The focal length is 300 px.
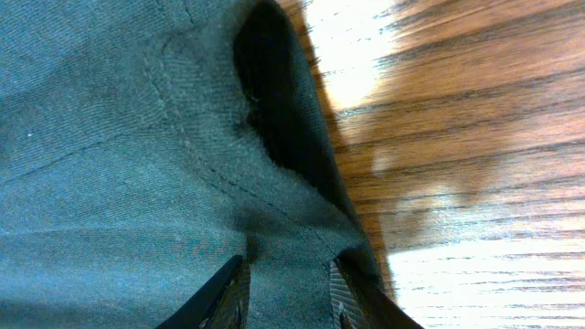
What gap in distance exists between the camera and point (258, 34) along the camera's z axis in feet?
0.224

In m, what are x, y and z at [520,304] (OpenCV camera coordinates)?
(0.069, 0.042, 0.087)

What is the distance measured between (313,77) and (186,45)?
3.2cm

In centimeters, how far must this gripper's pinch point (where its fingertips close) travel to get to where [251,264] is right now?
1.4

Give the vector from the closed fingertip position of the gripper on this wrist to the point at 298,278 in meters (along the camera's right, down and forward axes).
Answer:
(0.003, 0.004, 0.006)

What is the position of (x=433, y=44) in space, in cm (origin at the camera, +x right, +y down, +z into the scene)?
(3.0, -2.4, 6.1)

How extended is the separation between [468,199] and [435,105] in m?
0.027

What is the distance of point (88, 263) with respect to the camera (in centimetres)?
12.5

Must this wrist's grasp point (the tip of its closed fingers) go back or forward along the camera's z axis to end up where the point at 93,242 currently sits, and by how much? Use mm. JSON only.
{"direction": "forward", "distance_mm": 21}

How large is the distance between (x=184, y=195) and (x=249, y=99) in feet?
0.127

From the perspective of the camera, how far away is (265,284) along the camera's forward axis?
0.345 ft

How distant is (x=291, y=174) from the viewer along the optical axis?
8.0cm

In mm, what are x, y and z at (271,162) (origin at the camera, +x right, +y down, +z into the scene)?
(-5, 0, 79)

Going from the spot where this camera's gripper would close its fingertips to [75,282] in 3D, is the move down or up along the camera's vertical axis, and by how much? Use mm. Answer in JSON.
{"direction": "down", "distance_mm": 21}

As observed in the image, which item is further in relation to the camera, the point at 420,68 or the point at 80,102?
the point at 80,102

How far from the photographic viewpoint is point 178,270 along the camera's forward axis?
0.369ft

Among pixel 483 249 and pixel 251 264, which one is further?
pixel 251 264

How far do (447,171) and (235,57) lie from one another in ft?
0.192

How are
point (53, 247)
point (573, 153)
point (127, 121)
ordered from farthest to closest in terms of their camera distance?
point (53, 247), point (127, 121), point (573, 153)

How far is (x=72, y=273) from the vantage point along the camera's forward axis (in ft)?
0.434

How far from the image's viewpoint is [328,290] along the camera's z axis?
100 mm

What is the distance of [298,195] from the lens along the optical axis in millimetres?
81

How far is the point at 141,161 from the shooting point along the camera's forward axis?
0.089 metres

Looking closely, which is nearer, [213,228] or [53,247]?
[213,228]

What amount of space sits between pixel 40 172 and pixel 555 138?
150mm

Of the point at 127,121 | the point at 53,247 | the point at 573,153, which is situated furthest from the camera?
the point at 53,247

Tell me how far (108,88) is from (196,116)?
29mm
